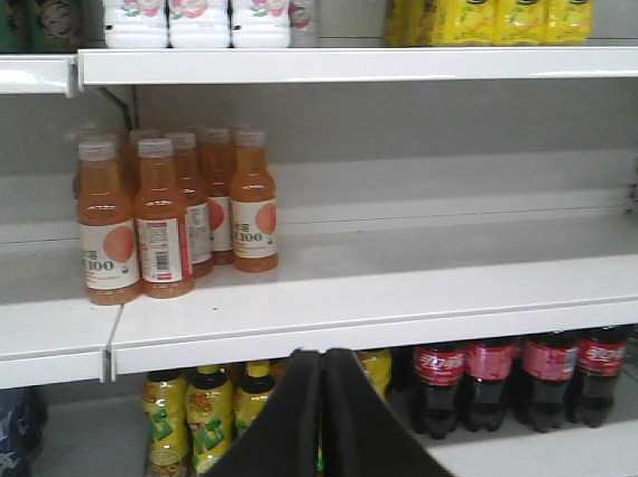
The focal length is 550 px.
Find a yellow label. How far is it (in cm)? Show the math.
Position in the image: (519, 17)
Edges: (496, 22), (544, 22)
Size in pixels = 544 - 496 = 48 px
Physical size ≈ 5.9 cm
Depth = focal length * physical size / size in pixels = 550 * 5.9 / 48 = 67.6 cm
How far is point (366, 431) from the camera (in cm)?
8.4
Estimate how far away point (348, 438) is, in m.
0.08
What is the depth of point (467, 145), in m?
0.97
